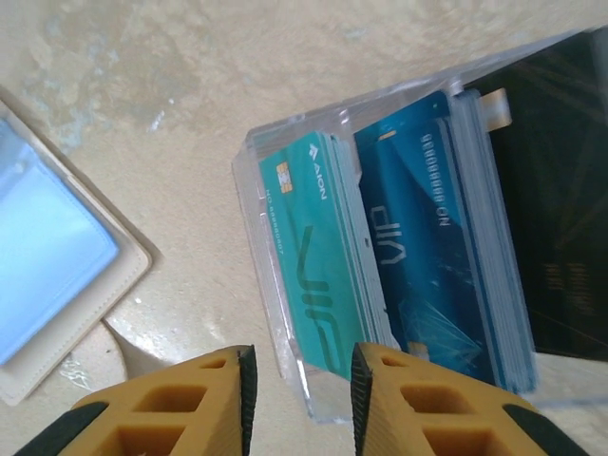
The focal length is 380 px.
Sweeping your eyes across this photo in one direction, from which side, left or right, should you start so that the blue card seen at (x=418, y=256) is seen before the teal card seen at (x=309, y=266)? right
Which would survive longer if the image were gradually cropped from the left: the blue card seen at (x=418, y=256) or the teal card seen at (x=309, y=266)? the blue card
